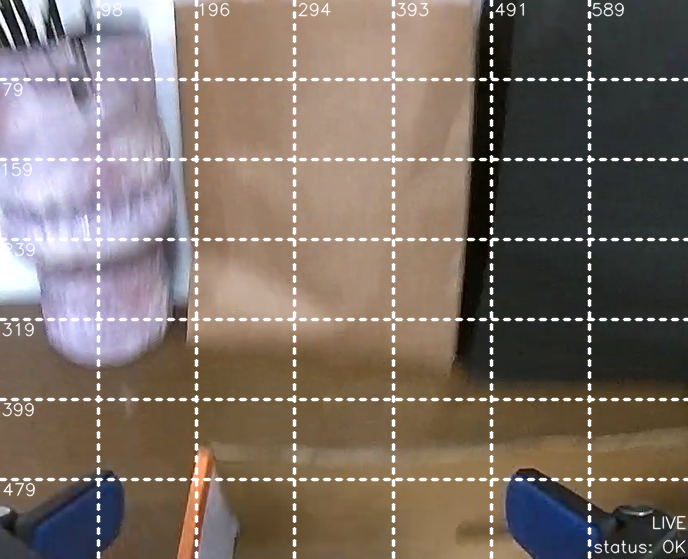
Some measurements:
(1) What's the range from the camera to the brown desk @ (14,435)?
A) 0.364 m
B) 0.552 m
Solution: A
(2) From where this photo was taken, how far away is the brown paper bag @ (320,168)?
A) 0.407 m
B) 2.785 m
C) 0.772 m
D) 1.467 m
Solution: A
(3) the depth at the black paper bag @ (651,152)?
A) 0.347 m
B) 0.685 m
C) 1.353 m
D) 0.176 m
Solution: A
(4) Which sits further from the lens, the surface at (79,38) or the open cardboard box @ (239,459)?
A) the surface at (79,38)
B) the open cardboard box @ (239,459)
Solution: A
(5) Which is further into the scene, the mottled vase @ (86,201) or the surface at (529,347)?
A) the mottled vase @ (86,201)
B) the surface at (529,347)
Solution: B
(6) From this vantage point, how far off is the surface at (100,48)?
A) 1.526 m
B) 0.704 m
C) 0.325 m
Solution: C
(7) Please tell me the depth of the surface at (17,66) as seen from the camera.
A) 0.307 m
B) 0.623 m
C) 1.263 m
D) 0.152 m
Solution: A
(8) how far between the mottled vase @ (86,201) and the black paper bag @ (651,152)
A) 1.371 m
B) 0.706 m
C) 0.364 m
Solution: C
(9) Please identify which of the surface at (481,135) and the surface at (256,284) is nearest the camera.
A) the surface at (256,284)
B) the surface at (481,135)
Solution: B
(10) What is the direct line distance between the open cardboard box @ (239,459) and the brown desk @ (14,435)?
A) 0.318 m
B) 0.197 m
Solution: B
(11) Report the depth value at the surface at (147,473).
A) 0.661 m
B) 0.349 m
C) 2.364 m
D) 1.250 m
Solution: B
